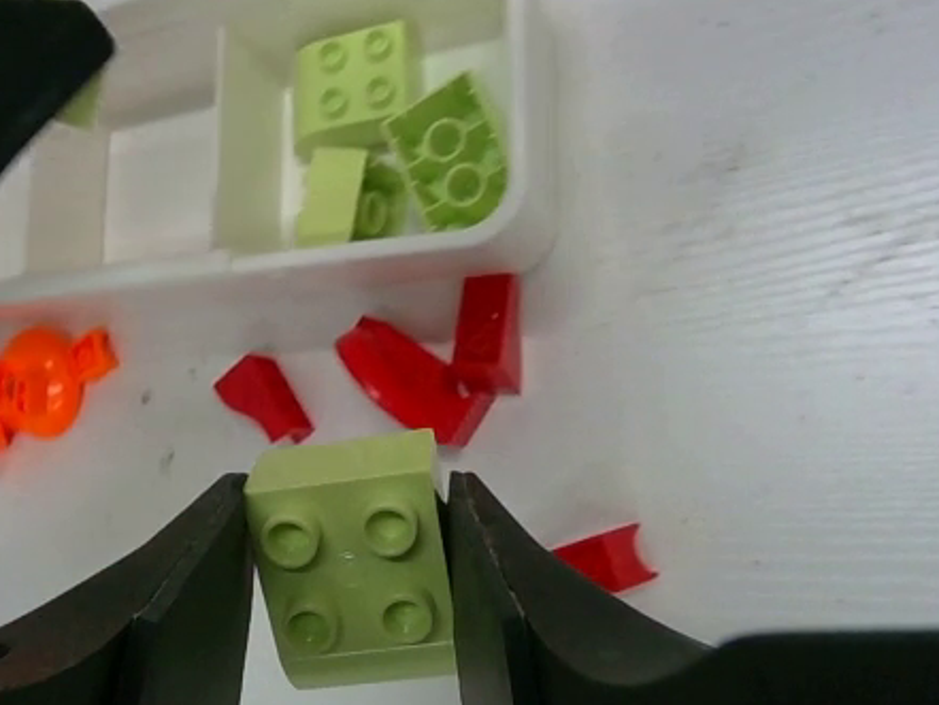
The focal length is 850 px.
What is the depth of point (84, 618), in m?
0.084
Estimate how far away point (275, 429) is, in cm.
28.2
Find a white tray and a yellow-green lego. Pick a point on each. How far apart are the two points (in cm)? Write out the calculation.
White tray: at (154, 207), depth ≈ 33.0 cm
Yellow-green lego: at (343, 520), depth ≈ 13.7 cm
Difference across the image ≈ 12.4 cm
Depth difference = 33.0 - 13.7 = 19.3 cm
Distance = sqrt(difference across the image^2 + depth difference^2) = sqrt(12.4^2 + 19.3^2) = 22.9 cm
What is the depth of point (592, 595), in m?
0.090
